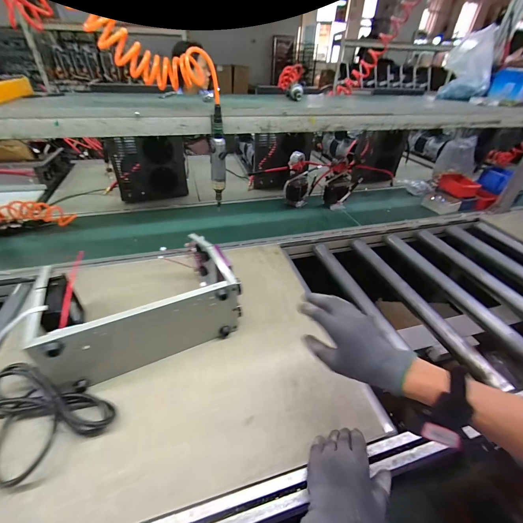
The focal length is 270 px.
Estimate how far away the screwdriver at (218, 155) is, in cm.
73.1
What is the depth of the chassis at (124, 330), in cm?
56.9
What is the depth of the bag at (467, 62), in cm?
97.8
